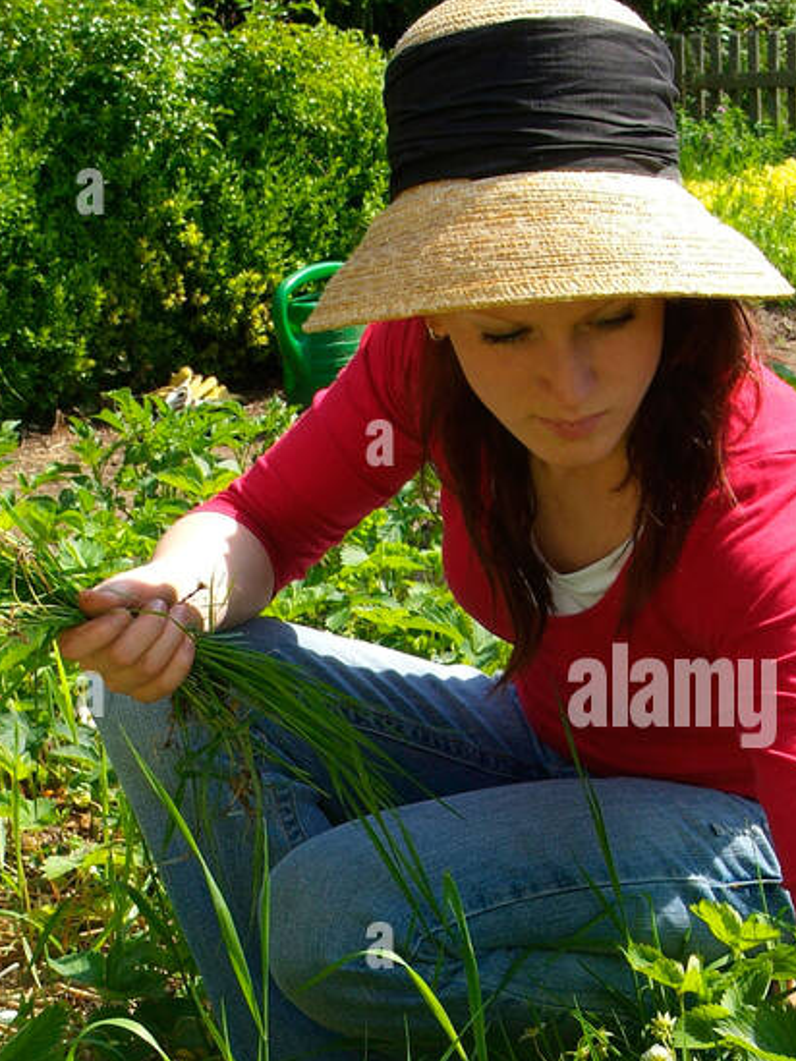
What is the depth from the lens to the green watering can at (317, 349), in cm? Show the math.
Opposite edges: (305, 266), (326, 387)
Actual size parallel to the image plane ~ 29.3 cm
Size in pixels = sqrt((326 - 305)**2 + (387 - 266)**2) = 123 px
Focal length ~ 1950 px
Distance = focal length * actual size / size in pixels = 1950 * 29.3 / 123 = 464.5 cm
